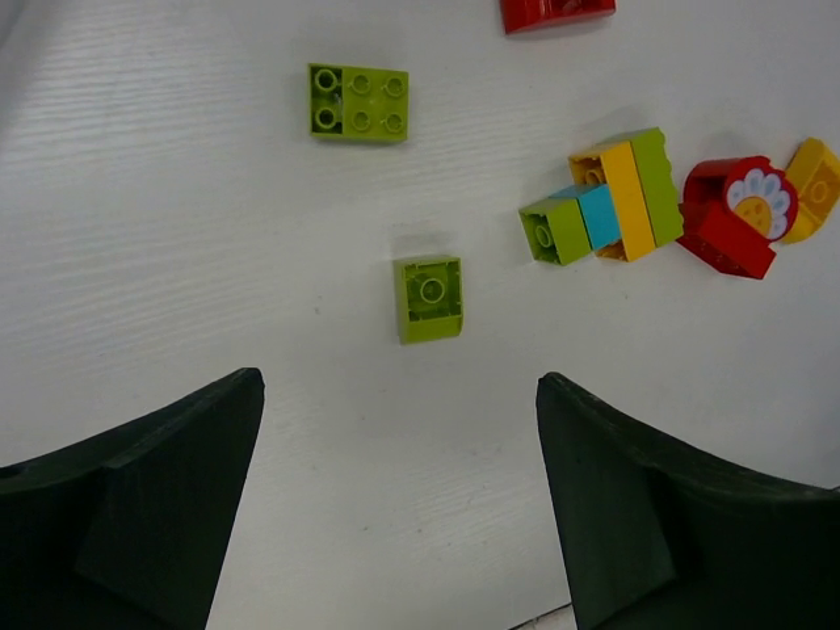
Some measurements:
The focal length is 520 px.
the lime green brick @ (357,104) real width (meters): 0.031
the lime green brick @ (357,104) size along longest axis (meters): 0.045
